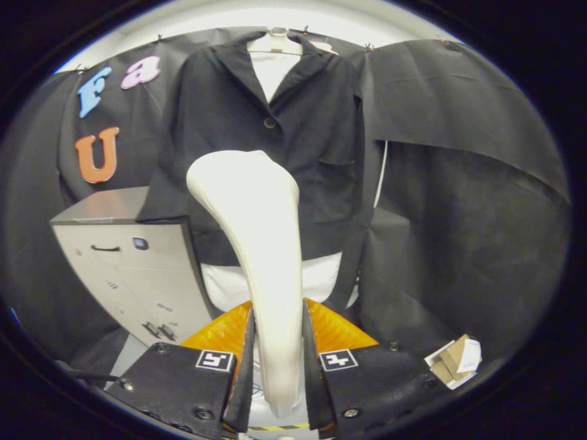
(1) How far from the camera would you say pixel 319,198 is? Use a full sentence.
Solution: By my estimate, pixel 319,198 is 41.7 cm from the camera.
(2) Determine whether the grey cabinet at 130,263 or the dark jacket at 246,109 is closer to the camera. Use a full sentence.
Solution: Between the grey cabinet at 130,263 and the dark jacket at 246,109, the lens is nearest to the dark jacket.
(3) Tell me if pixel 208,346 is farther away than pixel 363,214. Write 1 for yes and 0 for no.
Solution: 0
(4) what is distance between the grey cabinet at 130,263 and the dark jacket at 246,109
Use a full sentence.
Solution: Going straight from the grey cabinet at 130,263 to the dark jacket at 246,109 covers 51.3 cm.
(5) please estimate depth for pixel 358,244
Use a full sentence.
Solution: The image puts pixel 358,244 at a depth of 108.7 cm.
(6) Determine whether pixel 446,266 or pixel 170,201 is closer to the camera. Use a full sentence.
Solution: In this photo, of pixel 446,266 and pixel 170,201, the one closer to the camera is pixel 170,201.
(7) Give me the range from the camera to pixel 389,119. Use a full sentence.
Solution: Along the camera's viewing axis, pixel 389,119 is 71.6 cm out.
